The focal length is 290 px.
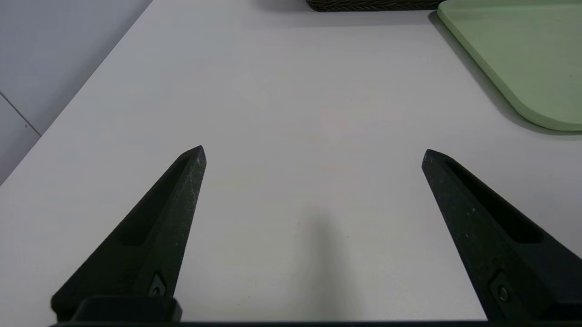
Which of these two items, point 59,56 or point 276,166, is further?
point 59,56

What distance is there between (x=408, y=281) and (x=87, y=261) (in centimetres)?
15.7

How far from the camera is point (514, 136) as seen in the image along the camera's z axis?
0.243 m

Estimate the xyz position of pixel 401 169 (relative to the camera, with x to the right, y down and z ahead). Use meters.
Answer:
(0.084, 0.003, 0.223)

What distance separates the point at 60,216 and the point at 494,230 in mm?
249

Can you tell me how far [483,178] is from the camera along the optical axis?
21.4cm

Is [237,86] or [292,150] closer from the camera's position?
[292,150]

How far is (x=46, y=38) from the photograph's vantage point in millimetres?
282

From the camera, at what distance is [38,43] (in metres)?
0.274

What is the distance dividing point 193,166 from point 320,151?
14.4cm

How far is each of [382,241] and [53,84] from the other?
33.8cm

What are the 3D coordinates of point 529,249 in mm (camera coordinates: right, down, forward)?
(59, 21, 72)

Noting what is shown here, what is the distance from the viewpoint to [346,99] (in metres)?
0.284

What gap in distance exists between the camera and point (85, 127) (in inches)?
10.48

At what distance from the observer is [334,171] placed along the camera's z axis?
0.223 meters

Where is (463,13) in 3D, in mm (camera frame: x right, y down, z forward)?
(240, -212, 403)

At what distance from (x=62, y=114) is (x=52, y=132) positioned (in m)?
0.027

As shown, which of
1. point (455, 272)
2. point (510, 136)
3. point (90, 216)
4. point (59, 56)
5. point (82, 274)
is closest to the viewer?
point (82, 274)

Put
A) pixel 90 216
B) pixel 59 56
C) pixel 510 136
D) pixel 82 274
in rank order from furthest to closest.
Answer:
pixel 59 56
pixel 510 136
pixel 90 216
pixel 82 274

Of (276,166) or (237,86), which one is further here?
(237,86)

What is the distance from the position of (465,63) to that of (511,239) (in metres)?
0.306

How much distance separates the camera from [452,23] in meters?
0.359

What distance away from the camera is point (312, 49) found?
35.1 cm
